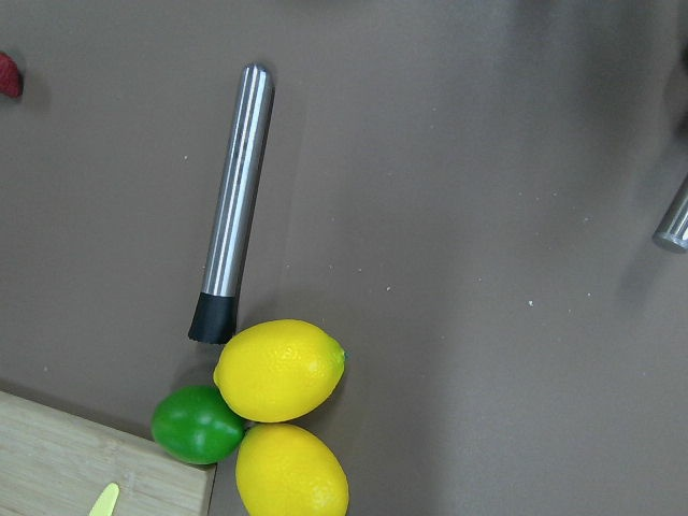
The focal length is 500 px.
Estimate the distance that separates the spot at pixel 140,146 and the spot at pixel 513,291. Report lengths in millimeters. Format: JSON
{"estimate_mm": 309}

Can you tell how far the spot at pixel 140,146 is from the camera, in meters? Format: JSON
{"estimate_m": 0.402}

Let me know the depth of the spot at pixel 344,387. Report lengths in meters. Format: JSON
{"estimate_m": 0.366}

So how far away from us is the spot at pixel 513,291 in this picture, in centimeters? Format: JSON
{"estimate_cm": 34.0}

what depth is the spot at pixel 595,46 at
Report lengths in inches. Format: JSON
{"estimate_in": 12.9}

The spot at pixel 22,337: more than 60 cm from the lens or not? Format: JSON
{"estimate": false}

